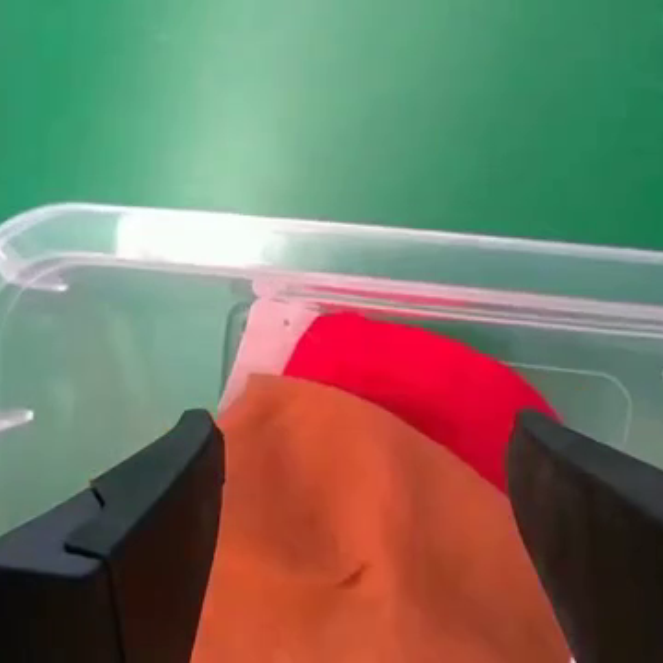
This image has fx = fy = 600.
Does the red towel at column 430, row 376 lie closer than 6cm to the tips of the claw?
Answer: No.
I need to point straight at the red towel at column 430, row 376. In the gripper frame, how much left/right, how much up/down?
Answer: Right 3.6cm and down 3.7cm.
